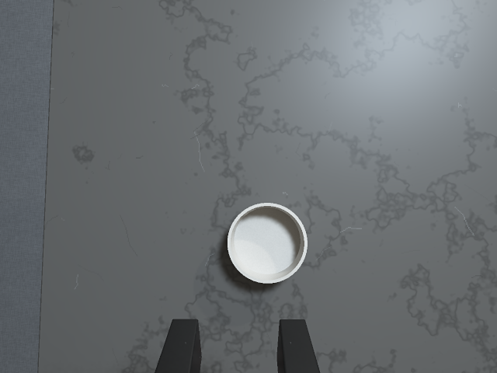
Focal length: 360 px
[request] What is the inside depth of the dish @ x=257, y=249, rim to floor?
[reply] 0.6 in
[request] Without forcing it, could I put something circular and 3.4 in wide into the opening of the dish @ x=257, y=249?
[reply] no
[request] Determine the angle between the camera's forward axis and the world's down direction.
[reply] 4 deg
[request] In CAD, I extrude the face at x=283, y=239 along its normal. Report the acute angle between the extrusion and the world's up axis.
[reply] 0 deg
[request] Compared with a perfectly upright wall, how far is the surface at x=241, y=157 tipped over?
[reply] 90 deg
